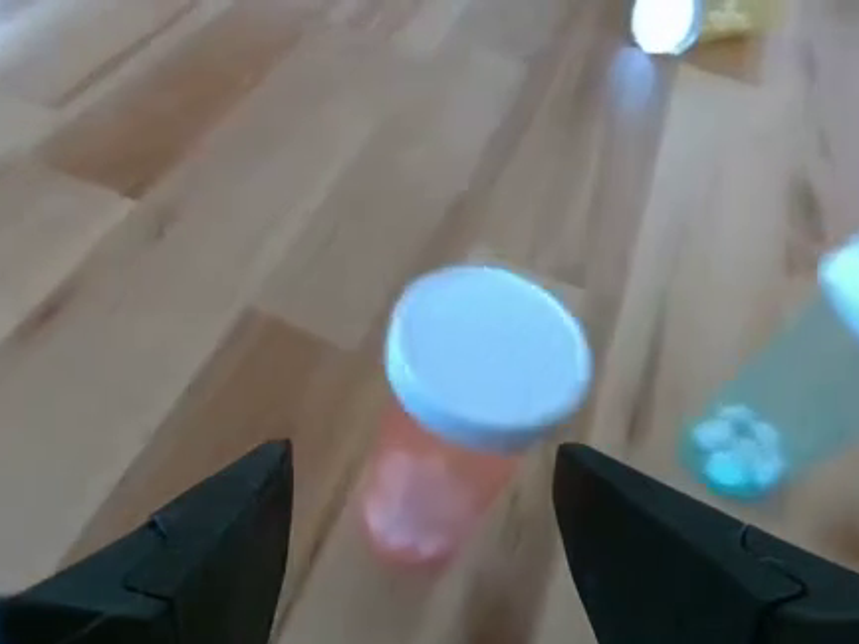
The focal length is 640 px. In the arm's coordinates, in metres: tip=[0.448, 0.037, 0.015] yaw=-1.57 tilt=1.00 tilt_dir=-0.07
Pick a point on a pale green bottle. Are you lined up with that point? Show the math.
Pale green bottle: pixel (850, 357)
Going straight down, the gripper lands at: (436, 473)
Offset right in the picture ≈ 0.067 m
Offset up in the picture ≈ 0.014 m
Picture right, in the arm's axes = (cos(yaw), sin(yaw)) = (cos(-1.57), sin(-1.57)) = (0.001, -1.000)
Picture up, in the arm's axes = (-sin(yaw), cos(yaw)) = (1.000, 0.001)
Move = offset right × picture right + offset up × picture up = 0.067 × (0.001, -1.000) + 0.014 × (1.000, 0.001) = (0.014, -0.067) m
Goal = tip + move = (0.448, 0.037) + (0.014, -0.067) = (0.462, -0.030) m
Distance to move = √(0.014² + (-0.067)²) = 0.068 m
Lined up (within 0.02 m)? 0.068 ≥ 0.02, so no
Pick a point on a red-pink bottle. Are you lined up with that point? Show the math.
Red-pink bottle: pixel (467, 405)
Going straight down, the gripper lands at: (436, 473)
Offset right in the picture ≈ -0.002 m
Offset up in the picture ≈ -0.007 m (measured in the arm's xy plane; from this camera angle, the point appears above the landing spot)
Picture right, in the arm's axes = (cos(yaw), sin(yaw)) = (cos(-1.57), sin(-1.57)) = (0.001, -1.000)
Picture up, in the arm's axes = (-sin(yaw), cos(yaw)) = (1.000, 0.001)
Move = offset right × picture right + offset up × picture up = -0.002 × (0.001, -1.000) + (-0.007) × (1.000, 0.001) = (-0.007, 0.002) m
Goal = tip + move = (0.448, 0.037) + (-0.007, 0.002) = (0.441, 0.039) m
Distance to move = √((-0.007)² + 0.002²) = 0.007 m
Lined up (within 0.02 m)? 0.007 < 0.02, so yes
